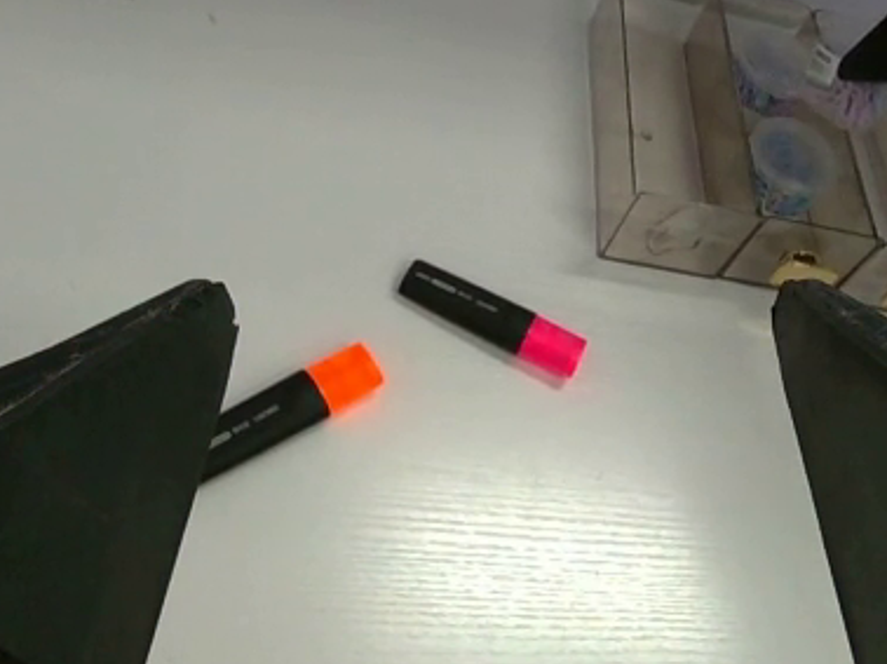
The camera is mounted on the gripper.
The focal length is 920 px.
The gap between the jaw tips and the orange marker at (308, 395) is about 30.8 centimeters.
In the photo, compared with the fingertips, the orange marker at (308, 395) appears lower.
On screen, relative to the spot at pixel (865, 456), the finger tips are higher.
